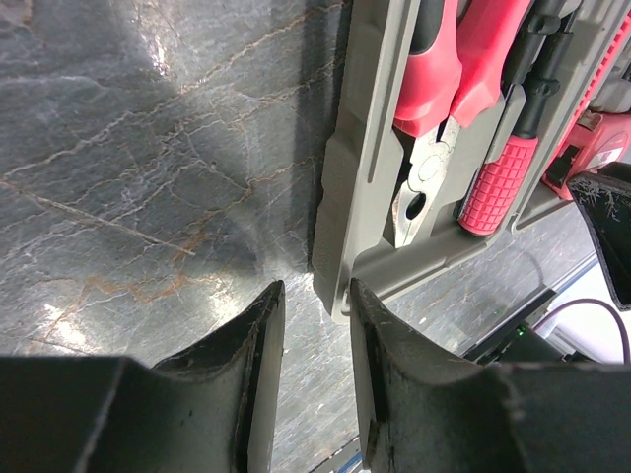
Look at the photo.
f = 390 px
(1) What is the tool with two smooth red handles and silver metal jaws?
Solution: It is a pair of pliers.
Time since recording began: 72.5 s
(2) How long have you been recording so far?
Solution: 72.5 seconds
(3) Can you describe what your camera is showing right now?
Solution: I see a grey plastic tray of hand tools, mostly red and black, lying on a dark grey stone-like surface with pale and rusty veins. Two black gripper fingers reach in from the bottom, close to the tray's corner. On the right are a black object, part of a red item and a thin purplish cable.
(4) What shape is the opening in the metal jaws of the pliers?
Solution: It is an elongated oval.
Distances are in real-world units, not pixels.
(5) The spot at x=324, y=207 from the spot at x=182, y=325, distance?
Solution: 6.8cm.
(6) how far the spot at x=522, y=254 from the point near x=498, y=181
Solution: 21.1cm.
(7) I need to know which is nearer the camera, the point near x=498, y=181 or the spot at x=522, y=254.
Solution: The point near x=498, y=181.
